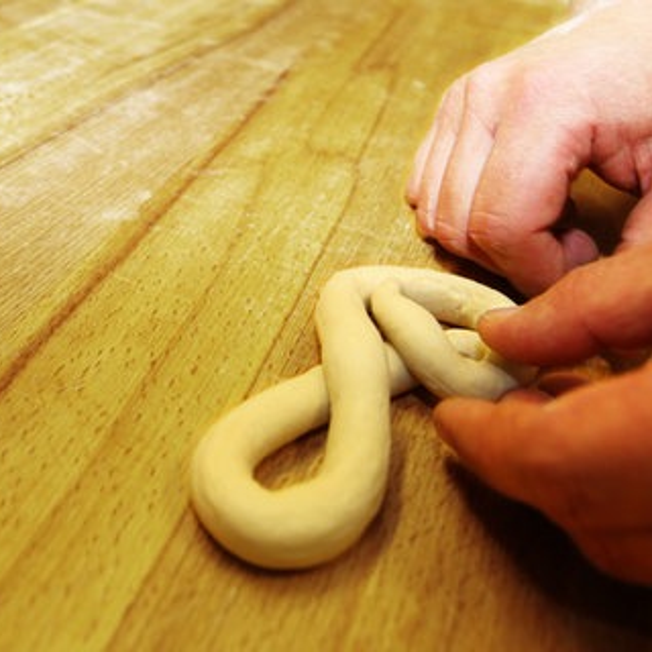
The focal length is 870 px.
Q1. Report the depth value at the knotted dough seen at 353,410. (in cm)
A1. Looks like 22.5 centimeters.

